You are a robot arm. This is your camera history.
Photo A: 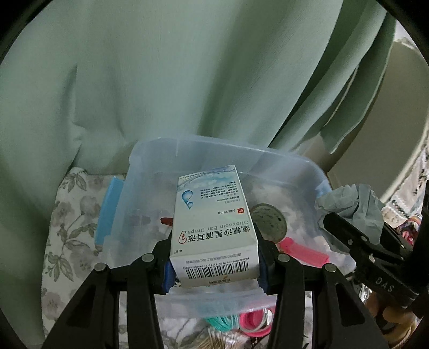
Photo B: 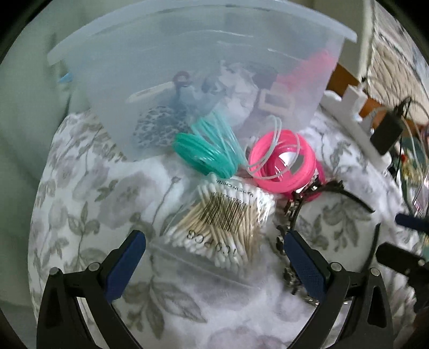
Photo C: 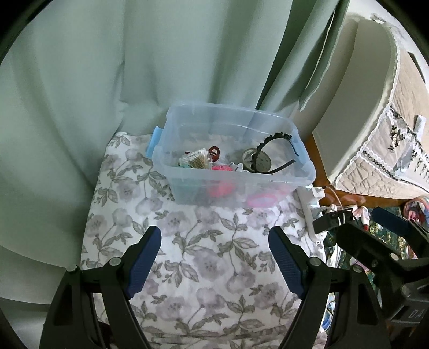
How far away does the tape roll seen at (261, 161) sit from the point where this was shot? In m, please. 0.422m
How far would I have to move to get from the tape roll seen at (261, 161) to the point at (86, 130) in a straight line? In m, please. 0.498m
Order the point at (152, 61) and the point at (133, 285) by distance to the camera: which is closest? the point at (133, 285)
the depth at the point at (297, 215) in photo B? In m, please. 0.131m
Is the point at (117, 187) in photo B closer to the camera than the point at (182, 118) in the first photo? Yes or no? yes
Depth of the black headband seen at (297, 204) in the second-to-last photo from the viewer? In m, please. 0.136m
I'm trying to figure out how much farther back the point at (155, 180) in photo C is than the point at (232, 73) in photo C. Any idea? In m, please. 0.114m
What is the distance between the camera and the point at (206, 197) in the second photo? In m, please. 0.132m
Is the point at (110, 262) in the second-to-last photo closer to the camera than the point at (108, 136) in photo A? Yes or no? yes
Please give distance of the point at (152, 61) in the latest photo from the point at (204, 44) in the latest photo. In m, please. 0.120m
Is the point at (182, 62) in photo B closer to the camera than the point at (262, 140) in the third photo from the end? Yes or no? yes
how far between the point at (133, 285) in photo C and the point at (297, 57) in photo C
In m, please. 0.430m
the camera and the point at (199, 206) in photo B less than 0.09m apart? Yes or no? no
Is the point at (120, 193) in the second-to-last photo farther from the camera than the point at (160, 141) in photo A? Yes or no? no
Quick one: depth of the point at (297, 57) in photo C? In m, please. 0.241m
